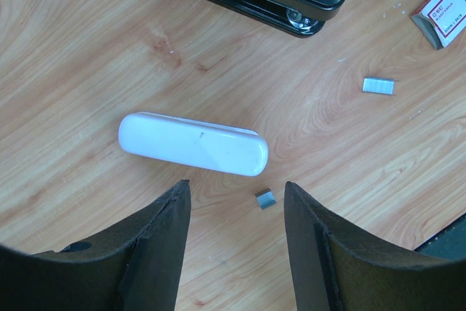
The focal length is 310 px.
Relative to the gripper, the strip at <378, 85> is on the right.
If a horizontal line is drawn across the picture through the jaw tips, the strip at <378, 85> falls above it.
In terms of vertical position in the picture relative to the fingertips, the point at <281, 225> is further down.
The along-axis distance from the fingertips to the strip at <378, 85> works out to 13.5 centimetres.
